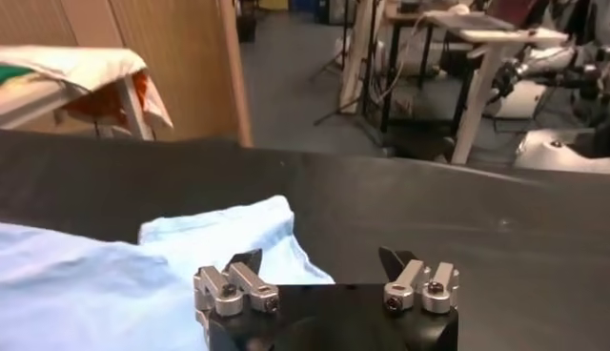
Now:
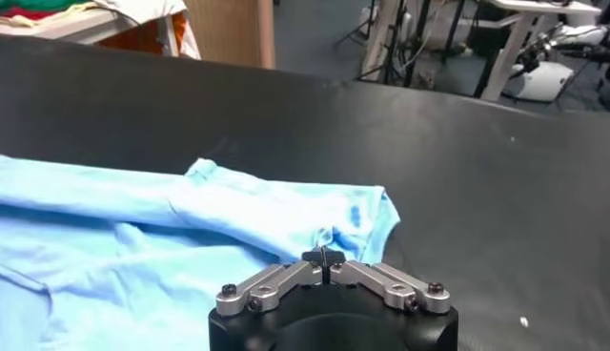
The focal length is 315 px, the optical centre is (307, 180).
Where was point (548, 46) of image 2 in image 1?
[520, 70]
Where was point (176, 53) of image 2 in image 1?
[140, 112]
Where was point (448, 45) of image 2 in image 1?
[422, 70]
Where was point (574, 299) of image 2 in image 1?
out of view
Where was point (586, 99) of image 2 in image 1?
[563, 113]
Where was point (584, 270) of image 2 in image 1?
out of view
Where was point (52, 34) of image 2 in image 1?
out of view
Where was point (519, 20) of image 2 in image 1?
[488, 51]
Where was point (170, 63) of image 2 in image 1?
[106, 149]
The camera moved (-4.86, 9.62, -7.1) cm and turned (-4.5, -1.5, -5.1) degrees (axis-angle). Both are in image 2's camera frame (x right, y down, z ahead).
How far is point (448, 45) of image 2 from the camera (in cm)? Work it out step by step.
Match in image 1: (422, 70)
Lens distortion: small
With the camera's turn undone = (422, 70) rotated by (4.5, 1.5, 5.1) degrees = (446, 52)
Parallax in y = 52 - 45 = 7 px, too small to triangulate
Depth ≈ 299.6 cm
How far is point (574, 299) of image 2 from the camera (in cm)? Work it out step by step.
Match in image 1: out of view, so can't triangulate
Depth ≈ 24.3 cm
